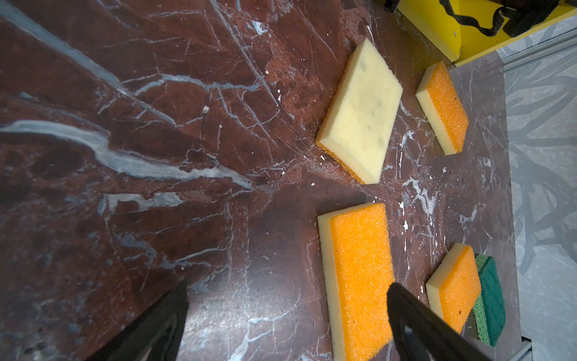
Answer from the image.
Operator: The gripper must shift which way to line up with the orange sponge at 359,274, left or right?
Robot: right
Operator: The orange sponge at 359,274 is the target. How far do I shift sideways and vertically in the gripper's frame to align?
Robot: 6.2 cm to the right and 5.5 cm down
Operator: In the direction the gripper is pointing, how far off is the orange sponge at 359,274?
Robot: 5.7 cm
